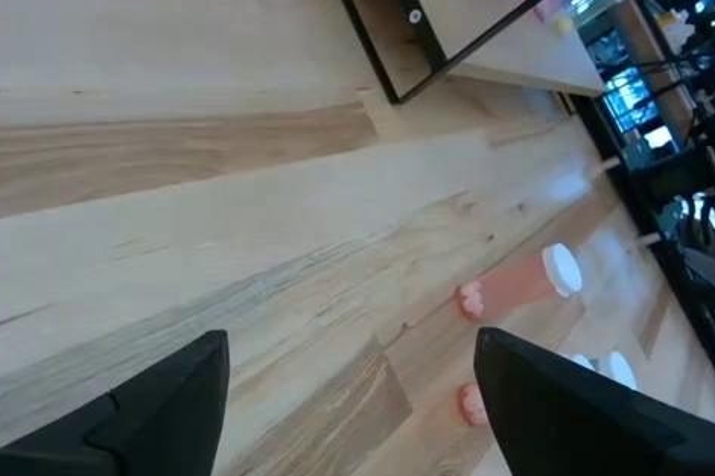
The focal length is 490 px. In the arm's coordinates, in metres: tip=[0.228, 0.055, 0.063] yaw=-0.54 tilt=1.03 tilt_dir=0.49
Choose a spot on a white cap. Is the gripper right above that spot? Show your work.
White cap: pixel (565, 276)
Spot straight below the gripper: (182, 407)
Error right in the image: about 0.171 m
Error up in the image: about 0.078 m
Image right, in the arm's axes = (cos(yaw), sin(yaw)) = (cos(-0.54), sin(-0.54)) = (0.858, -0.514)
Image up, in the arm's axes = (-sin(yaw), cos(yaw)) = (0.514, 0.858)
Move = error right * image right + error up * image up = 0.171 * (0.858, -0.514) + 0.078 * (0.514, 0.858) = (0.187, -0.021) m
Target = tip + move = (0.228, 0.055) + (0.187, -0.021) = (0.415, 0.034) m
Distance to move = sqrt(0.187^2 + (-0.021)^2) = 0.188 m
Lined up (within 0.02 m)? 0.188 >= 0.02, so no
